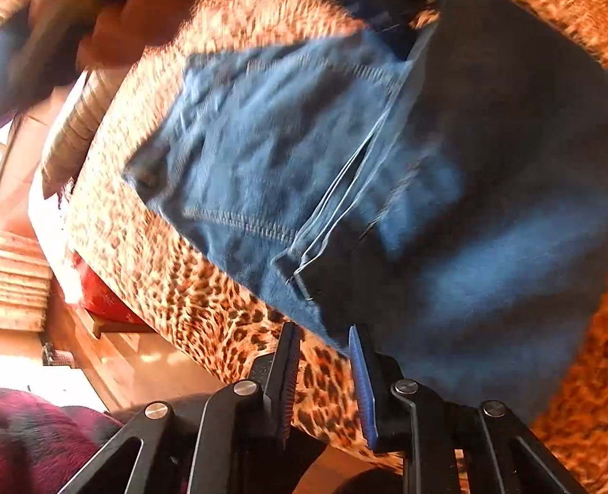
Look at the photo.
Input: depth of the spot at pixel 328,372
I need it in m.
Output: It's about 0.145 m away.
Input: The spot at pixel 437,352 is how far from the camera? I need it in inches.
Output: The depth is 4.8 in.
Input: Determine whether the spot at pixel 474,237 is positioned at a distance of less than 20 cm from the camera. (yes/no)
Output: Yes.
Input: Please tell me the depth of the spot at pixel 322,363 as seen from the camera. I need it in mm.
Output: Estimated at 147 mm.
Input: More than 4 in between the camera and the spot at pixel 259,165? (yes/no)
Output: Yes.
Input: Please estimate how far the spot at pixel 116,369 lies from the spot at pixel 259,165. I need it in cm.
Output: ~165.7 cm
